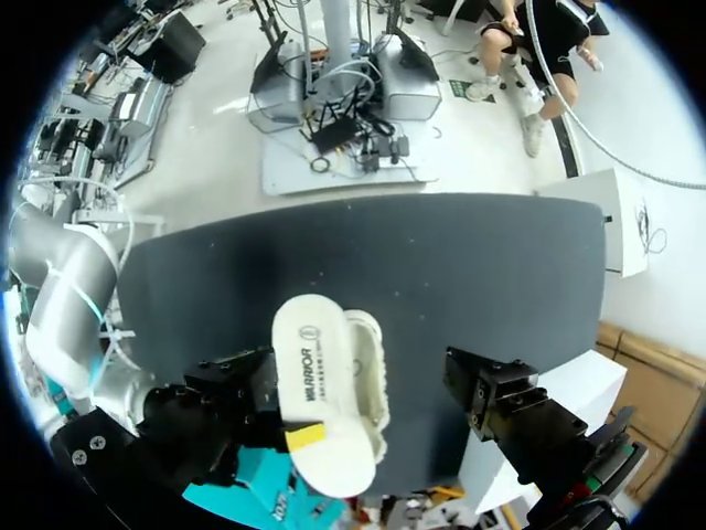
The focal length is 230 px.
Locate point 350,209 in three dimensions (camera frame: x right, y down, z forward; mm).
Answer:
(-13, -86, 316)

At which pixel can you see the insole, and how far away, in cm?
(313,382), 18.0 cm

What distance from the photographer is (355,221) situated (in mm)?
317

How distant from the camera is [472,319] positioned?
332mm

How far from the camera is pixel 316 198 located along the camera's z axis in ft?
3.355

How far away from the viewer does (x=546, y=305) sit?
33.0cm

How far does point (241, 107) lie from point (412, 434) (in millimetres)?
1606

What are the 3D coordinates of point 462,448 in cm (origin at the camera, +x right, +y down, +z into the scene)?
(22.9, 39.2, 36.7)

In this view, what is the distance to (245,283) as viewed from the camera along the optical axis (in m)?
0.328

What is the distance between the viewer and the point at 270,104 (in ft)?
2.255

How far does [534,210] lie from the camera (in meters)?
0.312

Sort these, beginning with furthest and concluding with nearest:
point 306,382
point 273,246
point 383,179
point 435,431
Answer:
point 383,179 > point 435,431 > point 273,246 > point 306,382

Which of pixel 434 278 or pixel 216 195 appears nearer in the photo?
pixel 434 278

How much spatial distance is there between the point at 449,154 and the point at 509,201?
85.9cm

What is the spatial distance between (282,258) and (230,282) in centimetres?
10.0

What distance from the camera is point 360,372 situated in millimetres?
325

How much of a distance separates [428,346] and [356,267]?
164 millimetres

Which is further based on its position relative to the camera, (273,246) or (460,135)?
(460,135)
